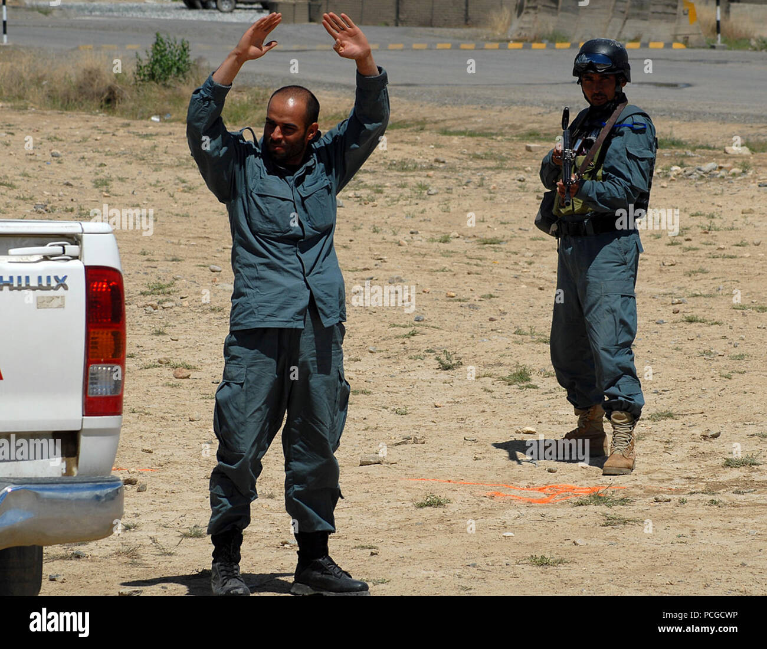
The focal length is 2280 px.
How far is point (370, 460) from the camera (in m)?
12.07
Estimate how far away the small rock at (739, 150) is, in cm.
2692.2
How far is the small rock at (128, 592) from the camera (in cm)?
828.1
